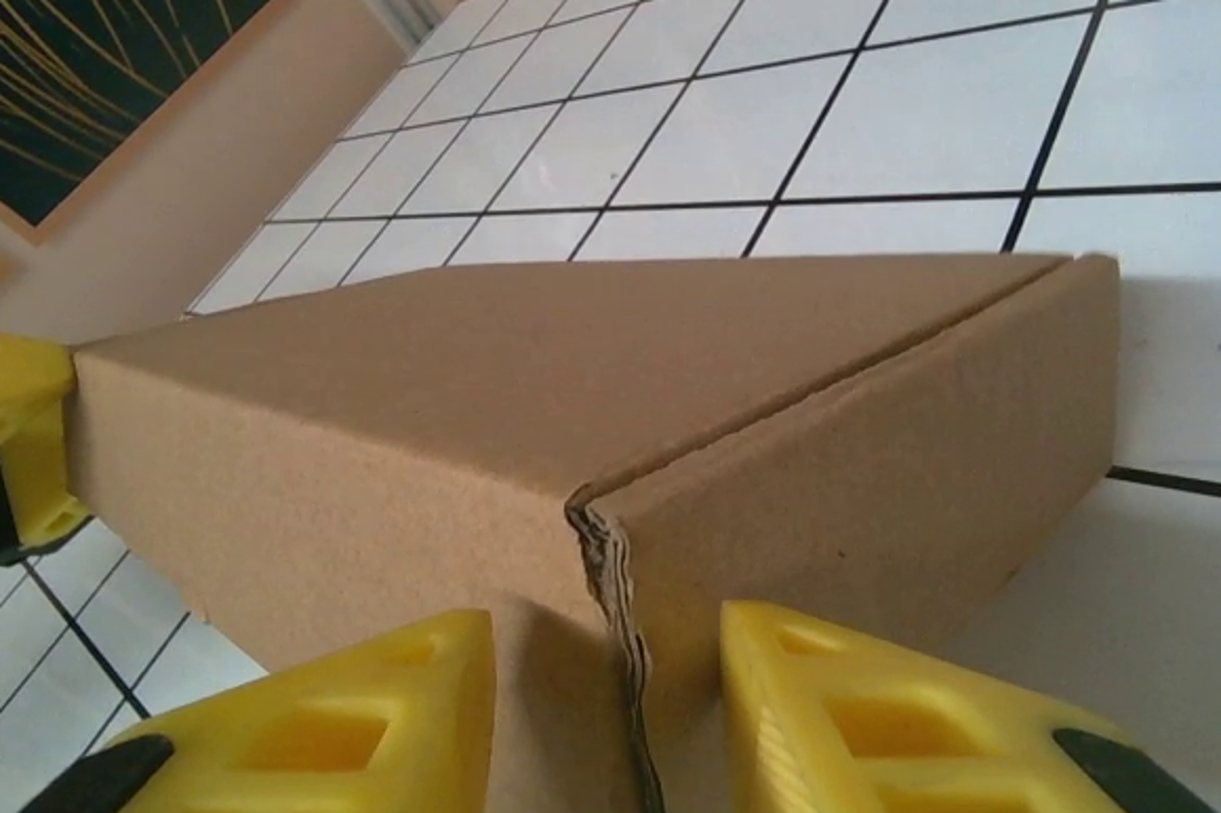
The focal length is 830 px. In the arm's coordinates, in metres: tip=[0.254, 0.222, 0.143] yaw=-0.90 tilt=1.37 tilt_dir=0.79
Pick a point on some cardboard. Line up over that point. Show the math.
Cardboard: at (592, 451)
Going straight down, the gripper lands at: (603, 650)
Gap right in the picture ≈ 0.006 m
Gap up in the picture ≈ 0.020 m
Picture right, in the arm's axes = (cos(yaw), sin(yaw)) = (cos(-0.90), sin(-0.90)) = (0.622, -0.783)
Picture up, in the arm's axes = (-sin(yaw), cos(yaw)) = (0.783, 0.622)
Move = gap right · picture right + gap up · picture up = 0.006 · (0.622, -0.783) + 0.020 · (0.783, 0.622) = (0.019, 0.008) m
Target = tip + move = (0.254, 0.222) + (0.019, 0.008) = (0.273, 0.230) m
Distance to move = √(0.019² + 0.008²) = 0.021 m
Lined up before the move (within 0.02 m)? 0.021 ≥ 0.02, so no
